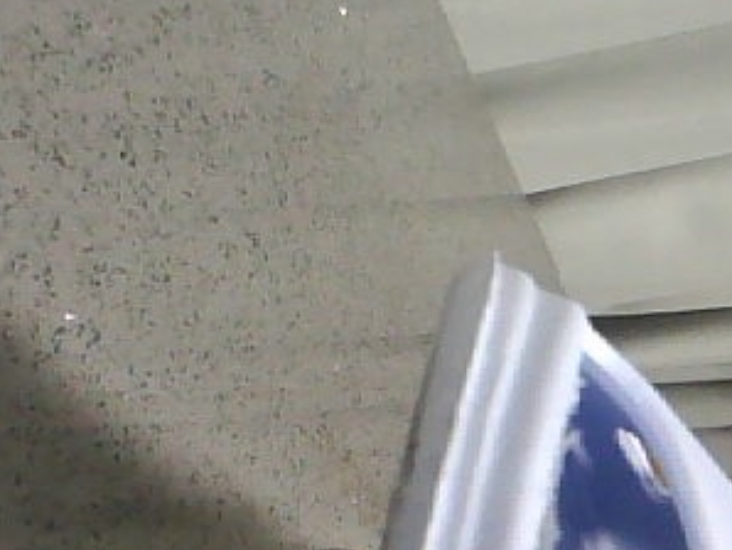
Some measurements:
The surface at (219, 401) — depth? Measure in inches.
14.6 inches
Is the camera closer to the surface at (472, 180) than to the surface at (467, 288)? (Y/N)
N
What's the distance to the surface at (298, 448) from the camera position? Measure in inches.
16.5 inches
